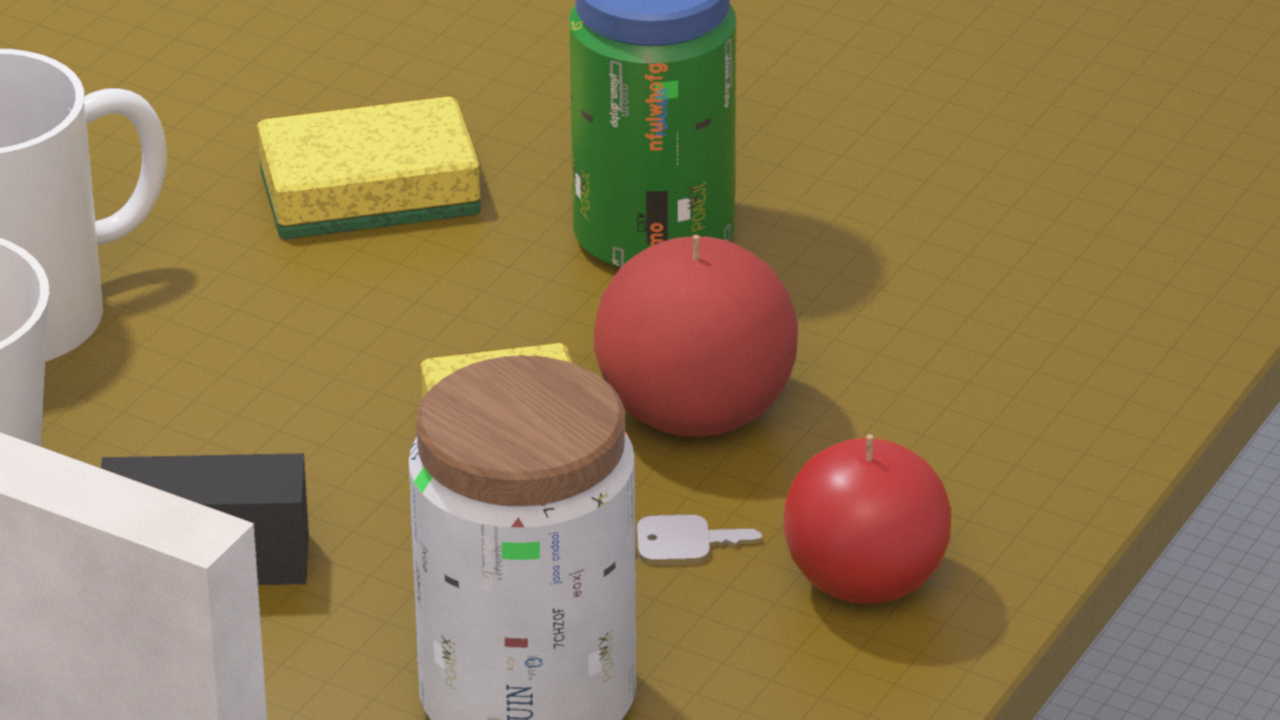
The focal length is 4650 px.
| the key at [684, 539] distance from the mug at [62, 184] | 0.9 feet |
| the mug at [62, 184] range from camera | 6.0 feet |
| proximity winner the point at [909, 230] vs the jar at [524, 544] | The jar at [524, 544] |
